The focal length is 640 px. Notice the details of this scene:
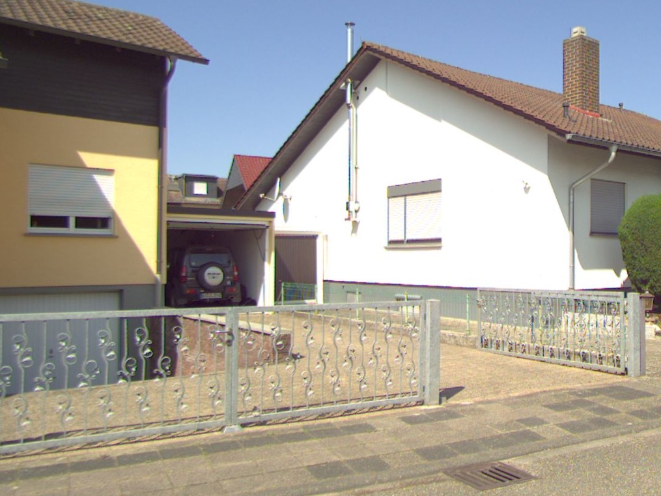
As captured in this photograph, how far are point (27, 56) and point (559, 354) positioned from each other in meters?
11.3

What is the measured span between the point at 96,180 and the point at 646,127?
1267cm

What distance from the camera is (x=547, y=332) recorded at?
10528 mm

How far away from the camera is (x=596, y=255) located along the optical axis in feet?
45.7

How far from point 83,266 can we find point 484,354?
349 inches

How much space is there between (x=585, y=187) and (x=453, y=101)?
3.90 metres

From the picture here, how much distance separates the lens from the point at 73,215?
14.0 meters

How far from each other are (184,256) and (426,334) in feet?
36.4

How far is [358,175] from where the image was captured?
19.4 metres

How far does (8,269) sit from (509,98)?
33.6 ft

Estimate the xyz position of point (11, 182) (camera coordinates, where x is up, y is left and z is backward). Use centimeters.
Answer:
(119, 584, -1339)

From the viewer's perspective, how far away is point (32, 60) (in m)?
13.6

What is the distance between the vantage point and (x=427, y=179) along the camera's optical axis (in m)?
16.6

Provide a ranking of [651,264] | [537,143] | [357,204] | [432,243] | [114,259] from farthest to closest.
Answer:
[357,204]
[432,243]
[114,259]
[537,143]
[651,264]

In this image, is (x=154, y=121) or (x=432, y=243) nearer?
(x=154, y=121)

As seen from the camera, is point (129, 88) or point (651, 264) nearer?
point (651, 264)

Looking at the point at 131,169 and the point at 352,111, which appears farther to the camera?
the point at 352,111

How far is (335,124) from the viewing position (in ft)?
67.5

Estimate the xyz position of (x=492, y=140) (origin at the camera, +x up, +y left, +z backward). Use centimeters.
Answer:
(239, -373, -1441)

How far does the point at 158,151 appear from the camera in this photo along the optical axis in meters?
14.6

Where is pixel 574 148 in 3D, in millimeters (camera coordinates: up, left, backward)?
(2128, -5406, -13530)

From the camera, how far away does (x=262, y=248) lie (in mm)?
16898

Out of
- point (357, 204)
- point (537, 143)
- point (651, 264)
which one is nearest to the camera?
point (651, 264)
